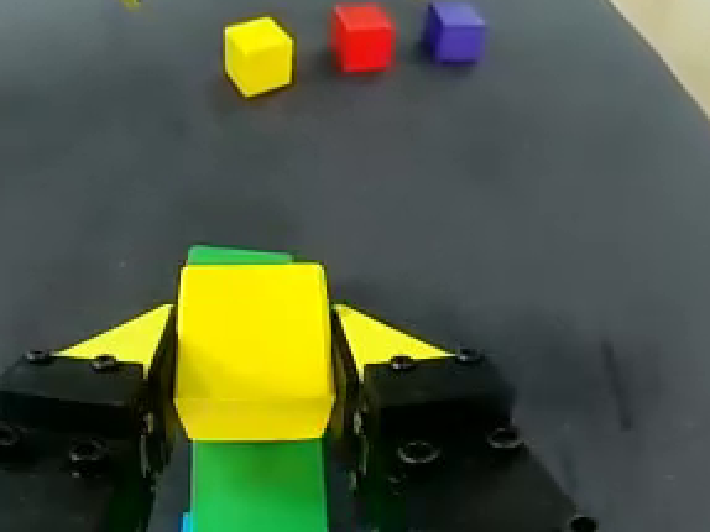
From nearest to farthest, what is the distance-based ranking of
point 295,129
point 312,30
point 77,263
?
point 77,263 < point 295,129 < point 312,30

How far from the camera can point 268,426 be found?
104 mm

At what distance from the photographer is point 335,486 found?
0.170 meters

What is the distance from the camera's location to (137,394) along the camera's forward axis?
0.238ft

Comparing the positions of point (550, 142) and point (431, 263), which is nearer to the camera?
point (431, 263)

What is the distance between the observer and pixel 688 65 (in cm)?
195.5

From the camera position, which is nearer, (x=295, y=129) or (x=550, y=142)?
(x=295, y=129)

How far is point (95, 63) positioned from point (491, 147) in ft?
0.807

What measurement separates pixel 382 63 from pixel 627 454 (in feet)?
0.848

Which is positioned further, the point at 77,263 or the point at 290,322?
the point at 77,263

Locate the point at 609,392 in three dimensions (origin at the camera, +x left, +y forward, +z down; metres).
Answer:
(-0.108, 0.200, 0.059)

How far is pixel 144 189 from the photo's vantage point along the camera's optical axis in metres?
0.230

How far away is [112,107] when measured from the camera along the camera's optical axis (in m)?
0.259

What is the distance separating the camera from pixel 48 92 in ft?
0.845

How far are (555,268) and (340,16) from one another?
192 millimetres

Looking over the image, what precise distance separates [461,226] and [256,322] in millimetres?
163

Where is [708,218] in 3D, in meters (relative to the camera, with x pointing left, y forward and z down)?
(-0.216, 0.267, -0.011)

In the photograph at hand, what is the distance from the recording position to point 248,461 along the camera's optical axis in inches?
4.52

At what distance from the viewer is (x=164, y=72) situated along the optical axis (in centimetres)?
28.1

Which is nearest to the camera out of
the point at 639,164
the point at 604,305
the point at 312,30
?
the point at 604,305

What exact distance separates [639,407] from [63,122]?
1.042 feet

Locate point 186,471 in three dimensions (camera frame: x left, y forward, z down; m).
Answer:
(0.053, 0.164, 0.073)

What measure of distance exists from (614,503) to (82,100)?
0.330 m
